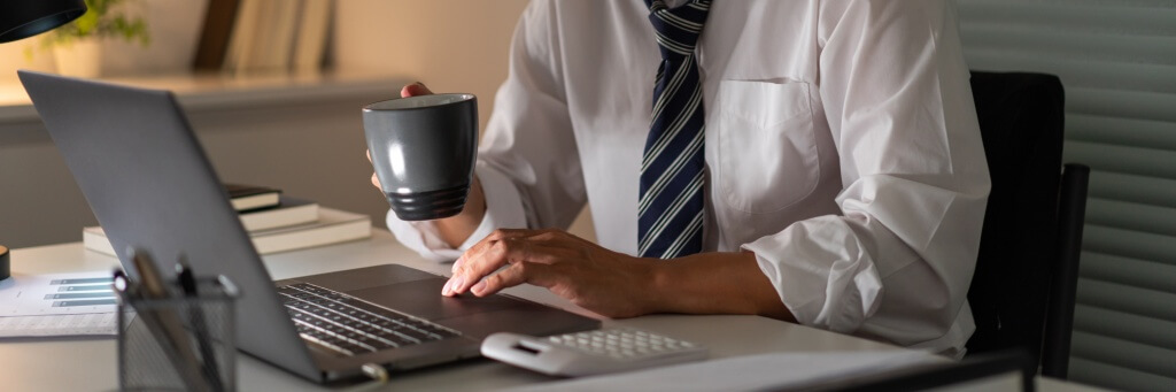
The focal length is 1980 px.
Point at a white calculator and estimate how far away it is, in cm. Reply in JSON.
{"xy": [590, 352], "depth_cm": 120.6}
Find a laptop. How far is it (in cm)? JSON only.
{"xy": [210, 236], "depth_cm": 118.4}
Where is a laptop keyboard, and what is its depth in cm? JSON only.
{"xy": [353, 323], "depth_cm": 133.9}
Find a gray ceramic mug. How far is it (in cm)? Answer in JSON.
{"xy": [424, 152], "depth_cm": 137.2}
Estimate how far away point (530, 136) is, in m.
1.919
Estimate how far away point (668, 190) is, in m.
1.710
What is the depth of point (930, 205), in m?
1.480
